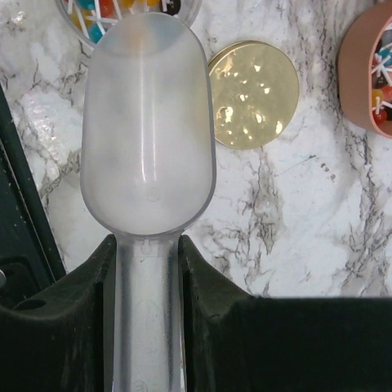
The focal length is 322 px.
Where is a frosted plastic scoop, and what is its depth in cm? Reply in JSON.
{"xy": [147, 122], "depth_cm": 12.9}
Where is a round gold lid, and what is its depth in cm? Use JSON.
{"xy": [253, 94], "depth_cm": 25.3}
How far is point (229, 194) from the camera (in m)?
0.302
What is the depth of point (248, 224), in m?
0.322
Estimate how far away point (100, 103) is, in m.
0.133
